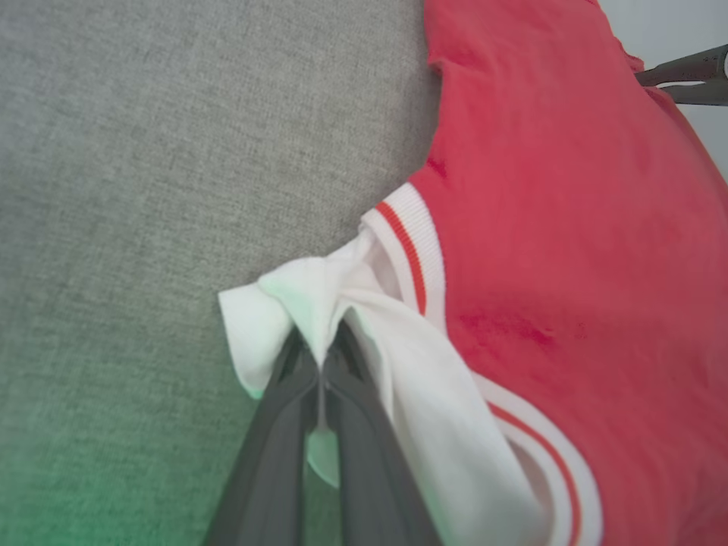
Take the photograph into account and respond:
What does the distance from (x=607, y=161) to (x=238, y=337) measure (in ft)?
0.624

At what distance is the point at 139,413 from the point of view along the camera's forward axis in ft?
0.253

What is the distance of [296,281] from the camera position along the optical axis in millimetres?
88

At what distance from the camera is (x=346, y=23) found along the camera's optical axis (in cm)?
13.0

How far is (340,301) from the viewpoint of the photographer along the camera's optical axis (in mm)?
91

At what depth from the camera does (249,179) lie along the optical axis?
9.9 cm

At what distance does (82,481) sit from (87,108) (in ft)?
0.283

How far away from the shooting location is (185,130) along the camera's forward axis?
9.4 cm

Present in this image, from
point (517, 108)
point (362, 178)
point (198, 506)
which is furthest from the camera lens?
point (517, 108)

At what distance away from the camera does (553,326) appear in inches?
5.56

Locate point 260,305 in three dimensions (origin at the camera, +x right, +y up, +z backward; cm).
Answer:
(-2.5, -0.8, -8.8)

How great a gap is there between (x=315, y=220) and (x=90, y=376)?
6.6cm

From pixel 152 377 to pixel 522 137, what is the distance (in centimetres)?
15.4

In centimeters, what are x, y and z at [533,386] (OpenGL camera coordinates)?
(5.5, -3.7, -12.9)

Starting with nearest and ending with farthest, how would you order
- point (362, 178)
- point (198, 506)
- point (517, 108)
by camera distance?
1. point (198, 506)
2. point (362, 178)
3. point (517, 108)

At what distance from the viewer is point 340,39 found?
126 mm

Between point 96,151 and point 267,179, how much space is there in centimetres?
4.3

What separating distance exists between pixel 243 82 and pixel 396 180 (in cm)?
5.5

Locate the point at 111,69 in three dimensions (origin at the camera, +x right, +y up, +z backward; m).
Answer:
(-0.066, 0.054, -0.089)

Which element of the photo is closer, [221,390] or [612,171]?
[221,390]

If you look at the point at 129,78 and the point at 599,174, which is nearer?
the point at 129,78

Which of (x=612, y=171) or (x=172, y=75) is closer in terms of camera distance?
(x=172, y=75)

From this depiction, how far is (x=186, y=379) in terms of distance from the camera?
0.082m
